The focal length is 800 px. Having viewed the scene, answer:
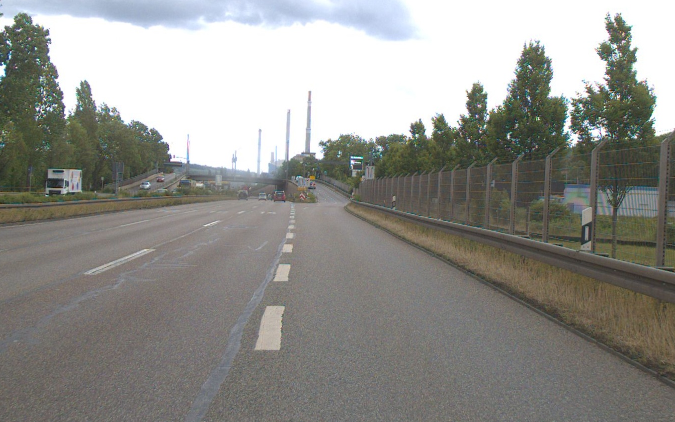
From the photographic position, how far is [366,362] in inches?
290

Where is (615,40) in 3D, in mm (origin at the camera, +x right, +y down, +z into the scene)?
(7003, -4088, 20012)

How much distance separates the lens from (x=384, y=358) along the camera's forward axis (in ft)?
24.7

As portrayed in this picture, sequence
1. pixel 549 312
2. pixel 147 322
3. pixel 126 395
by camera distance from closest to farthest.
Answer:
pixel 126 395
pixel 147 322
pixel 549 312

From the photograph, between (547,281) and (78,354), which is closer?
(78,354)

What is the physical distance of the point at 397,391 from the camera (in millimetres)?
6349

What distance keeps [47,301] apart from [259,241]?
44.1ft

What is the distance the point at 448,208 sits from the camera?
86.3 feet

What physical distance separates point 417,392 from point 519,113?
73.0 ft

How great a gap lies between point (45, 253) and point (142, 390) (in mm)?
14225

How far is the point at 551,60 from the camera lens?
28.2 meters

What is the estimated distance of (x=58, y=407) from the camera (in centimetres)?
571

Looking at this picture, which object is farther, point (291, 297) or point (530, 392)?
point (291, 297)

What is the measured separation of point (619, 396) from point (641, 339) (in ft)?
6.11

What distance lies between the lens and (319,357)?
24.6ft

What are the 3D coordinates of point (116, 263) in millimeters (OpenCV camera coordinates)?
(-4532, 1031, 16558)

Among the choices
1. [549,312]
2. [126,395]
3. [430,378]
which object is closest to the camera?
[126,395]

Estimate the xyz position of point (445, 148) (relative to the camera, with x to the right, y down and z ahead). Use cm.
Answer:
(596, -328, 4414)

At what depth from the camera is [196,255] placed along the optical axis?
743 inches

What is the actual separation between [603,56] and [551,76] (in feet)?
25.9

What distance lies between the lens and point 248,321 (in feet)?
31.4

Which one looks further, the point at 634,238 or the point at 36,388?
the point at 634,238

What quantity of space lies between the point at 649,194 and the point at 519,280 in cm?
257
